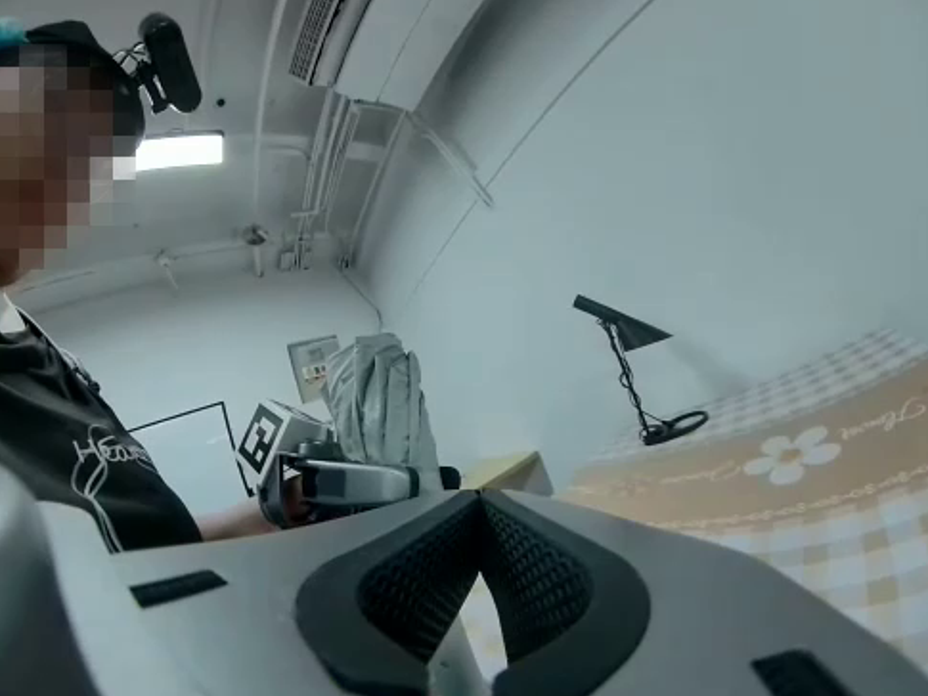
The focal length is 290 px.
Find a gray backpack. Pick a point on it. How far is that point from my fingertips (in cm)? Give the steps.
Where the fingertips would meet: pixel (464, 483), depth ≈ 10.7 cm
Gray backpack: pixel (377, 408), depth ≈ 22.3 cm
Ahead = object depth - fingertip depth = 22.3 - 10.7 = 11.6 cm
Right of the fingertips ≈ -7.7 cm
Down from the fingertips ≈ -0.4 cm
Total distance = sqrt(ahead^2 + right^2 + down^2) = sqrt(11.6^2 + (-7.7)^2 + (-0.4)^2) = 13.9 cm
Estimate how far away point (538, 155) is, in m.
1.212
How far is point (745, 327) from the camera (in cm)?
77.2
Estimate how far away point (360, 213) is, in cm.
238.9
